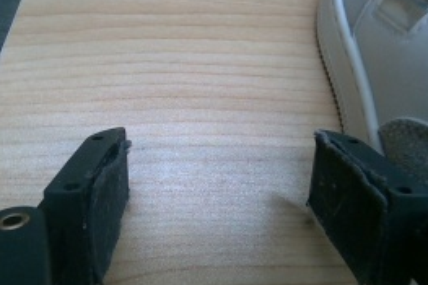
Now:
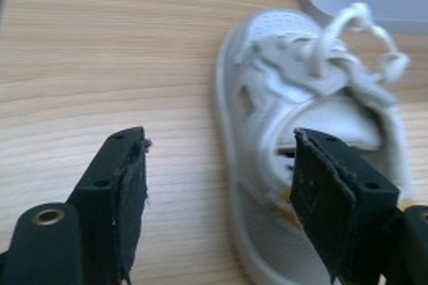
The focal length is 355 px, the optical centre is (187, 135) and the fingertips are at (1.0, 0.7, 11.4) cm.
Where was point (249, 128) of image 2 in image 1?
[421, 37]
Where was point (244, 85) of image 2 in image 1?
out of view
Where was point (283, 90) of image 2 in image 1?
out of view
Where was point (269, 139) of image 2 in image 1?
out of view
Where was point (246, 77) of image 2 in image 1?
out of view
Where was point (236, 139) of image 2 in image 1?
[376, 67]
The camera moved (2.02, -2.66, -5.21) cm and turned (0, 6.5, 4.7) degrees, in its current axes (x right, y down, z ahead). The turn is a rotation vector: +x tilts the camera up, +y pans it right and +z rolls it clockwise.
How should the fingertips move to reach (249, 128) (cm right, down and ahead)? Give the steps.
In image 1: (421, 37)
Lens distortion: small
With the camera's turn undone = (421, 37) rotated by (0, -6.5, -4.7) degrees = (359, 27)
Shift in x = 359 - 249 = 110 px
Pixels from centre = 359 - 187 = 172 px
Depth = (focal length * move right - pixels from centre * move ahead) / shift = (355 * 2.02 - 172 * (-5.21)) / 110 = (717.1 - (-896.12)) / 110 = 1613.22 / 110 = 14.7 cm
Right of the camera = (x - centre x) * depth / focal length = (249 - 187) * 14.7 / 355 = 2.6 cm
Down from the camera = (y - centre y) * depth / focal length = (128 - 135) * 14.7 / 355 = -0.3 cm
Offset = (right, down, depth) - fingertips = (2.6, -0.3, 14.7) - (1.0, 0.7, 11.4) = (1.6, -1.0, 3.3) cm
Between the fingers? no
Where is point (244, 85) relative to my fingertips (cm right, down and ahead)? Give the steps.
In image 1: out of view, so can't triangulate
Depth ≈ 16.2 cm
Right of the camera = (x - centre x) * depth / focal length = (244 - 187) * 16.2 / 355 = 2.6 cm
Down from the camera = (y - centre y) * depth / focal length = (85 - 135) * 16.2 / 355 = -2.3 cm
Offset = (right, down, depth) - fingertips = (2.6, -2.3, 16.2) - (1.0, 0.7, 11.4) = (1.6, -3.0, 4.8) cm
Between the fingers? no
